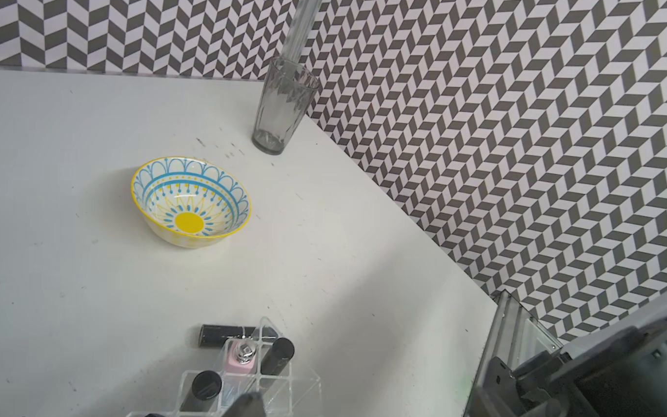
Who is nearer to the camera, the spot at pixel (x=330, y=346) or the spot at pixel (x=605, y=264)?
The spot at pixel (x=330, y=346).
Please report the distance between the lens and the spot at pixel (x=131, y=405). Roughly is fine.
About 275mm.
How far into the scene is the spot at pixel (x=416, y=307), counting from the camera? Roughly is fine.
About 519mm.
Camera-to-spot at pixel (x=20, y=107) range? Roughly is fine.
About 422mm.
